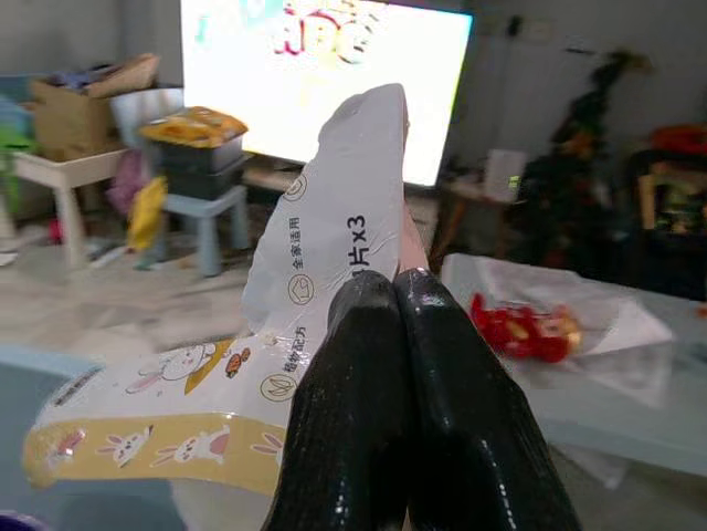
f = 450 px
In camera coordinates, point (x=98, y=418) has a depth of 0.145 m.
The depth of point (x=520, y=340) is 0.759 m.
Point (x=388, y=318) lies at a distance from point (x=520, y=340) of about 0.753 m.
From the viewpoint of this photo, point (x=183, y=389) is 0.134 m away.
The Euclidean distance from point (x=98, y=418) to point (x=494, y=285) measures 0.900 m.
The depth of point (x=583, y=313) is 0.901 m.
